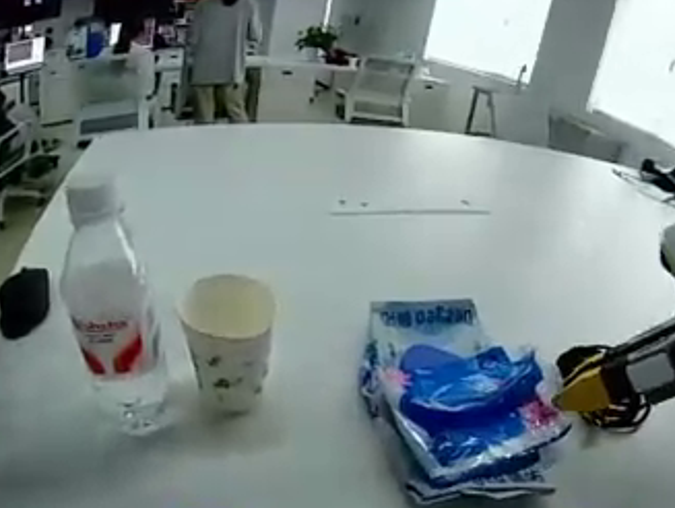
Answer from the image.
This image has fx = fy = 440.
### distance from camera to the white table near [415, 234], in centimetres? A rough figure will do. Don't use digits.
sixty centimetres

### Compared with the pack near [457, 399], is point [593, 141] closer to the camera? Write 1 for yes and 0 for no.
0

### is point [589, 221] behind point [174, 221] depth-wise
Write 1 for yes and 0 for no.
1

